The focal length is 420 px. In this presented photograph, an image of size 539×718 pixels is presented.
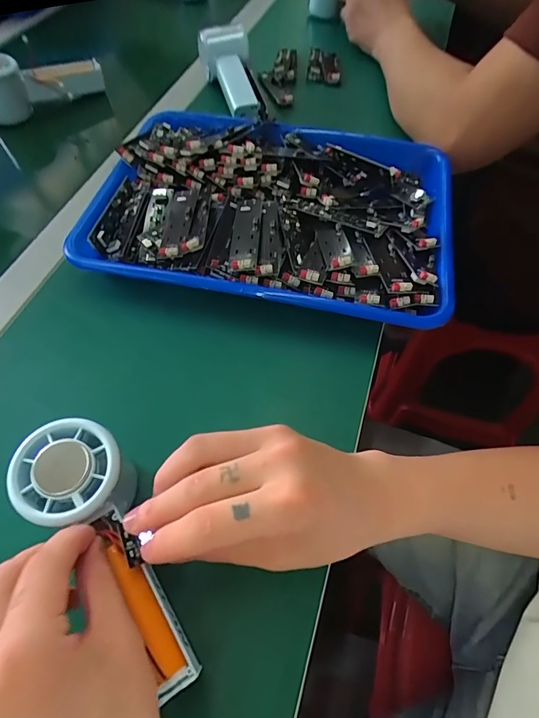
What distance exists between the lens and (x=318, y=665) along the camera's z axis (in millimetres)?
570

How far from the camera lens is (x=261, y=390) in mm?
400

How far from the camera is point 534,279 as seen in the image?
58.3cm

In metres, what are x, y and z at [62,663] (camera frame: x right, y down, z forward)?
(-0.076, 0.113, 0.157)

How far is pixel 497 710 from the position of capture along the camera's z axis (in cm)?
33.9

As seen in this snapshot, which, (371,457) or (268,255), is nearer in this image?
(371,457)

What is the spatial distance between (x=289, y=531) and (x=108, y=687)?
3.63 inches

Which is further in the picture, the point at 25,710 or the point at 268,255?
the point at 268,255

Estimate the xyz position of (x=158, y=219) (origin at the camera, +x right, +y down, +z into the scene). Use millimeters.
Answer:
(-105, -132, 401)

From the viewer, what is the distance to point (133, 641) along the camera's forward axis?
0.618 feet

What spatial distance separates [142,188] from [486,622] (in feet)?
1.73

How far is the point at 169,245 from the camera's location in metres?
0.37

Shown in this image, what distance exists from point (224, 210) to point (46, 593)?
329mm

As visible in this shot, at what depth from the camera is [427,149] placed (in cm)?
43.4

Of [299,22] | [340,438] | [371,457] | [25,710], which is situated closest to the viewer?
[25,710]

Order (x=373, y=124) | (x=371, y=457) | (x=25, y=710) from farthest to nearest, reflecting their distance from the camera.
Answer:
(x=373, y=124)
(x=371, y=457)
(x=25, y=710)

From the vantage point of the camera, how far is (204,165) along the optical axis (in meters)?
0.42

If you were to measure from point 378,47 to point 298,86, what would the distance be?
17.7 centimetres

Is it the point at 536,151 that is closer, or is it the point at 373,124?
the point at 536,151

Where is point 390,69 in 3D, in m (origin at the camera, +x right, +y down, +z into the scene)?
(0.189, -0.455, 0.665)

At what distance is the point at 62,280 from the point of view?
1.179ft

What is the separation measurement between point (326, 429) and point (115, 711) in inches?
10.75

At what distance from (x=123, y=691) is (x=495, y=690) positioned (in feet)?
1.09
